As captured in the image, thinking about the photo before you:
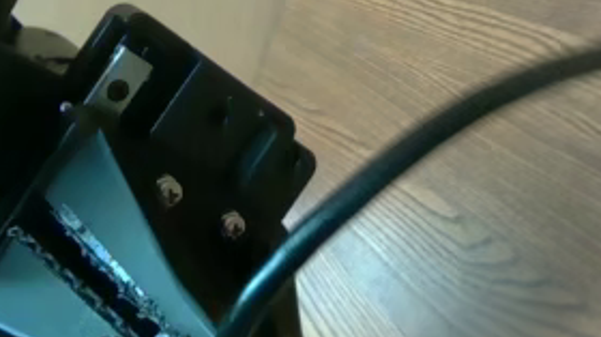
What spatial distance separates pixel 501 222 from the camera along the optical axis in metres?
0.536

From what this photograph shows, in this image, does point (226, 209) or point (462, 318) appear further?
point (462, 318)

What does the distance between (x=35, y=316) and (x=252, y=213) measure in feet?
0.196

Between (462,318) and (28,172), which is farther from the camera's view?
(462,318)

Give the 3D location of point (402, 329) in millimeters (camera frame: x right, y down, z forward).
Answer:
(87, 138, 614)

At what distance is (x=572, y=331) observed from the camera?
0.468 meters

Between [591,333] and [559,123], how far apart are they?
145 mm

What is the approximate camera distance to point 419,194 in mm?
622

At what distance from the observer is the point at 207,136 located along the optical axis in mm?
184

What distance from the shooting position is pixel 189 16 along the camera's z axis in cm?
90.5

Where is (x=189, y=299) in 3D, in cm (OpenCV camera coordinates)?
(-2.1, 2.4, 13.0)

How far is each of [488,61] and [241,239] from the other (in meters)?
0.447

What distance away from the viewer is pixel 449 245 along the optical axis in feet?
1.899

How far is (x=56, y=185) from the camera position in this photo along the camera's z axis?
5.98 inches

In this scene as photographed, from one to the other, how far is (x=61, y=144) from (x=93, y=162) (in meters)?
0.011

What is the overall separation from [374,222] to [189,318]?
1.808 ft

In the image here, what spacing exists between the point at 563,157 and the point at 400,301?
20.4cm

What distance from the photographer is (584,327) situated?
1.505 ft

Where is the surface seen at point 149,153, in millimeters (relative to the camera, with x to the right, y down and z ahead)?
(-36, -4, 166)

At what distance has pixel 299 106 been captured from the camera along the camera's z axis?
0.846m
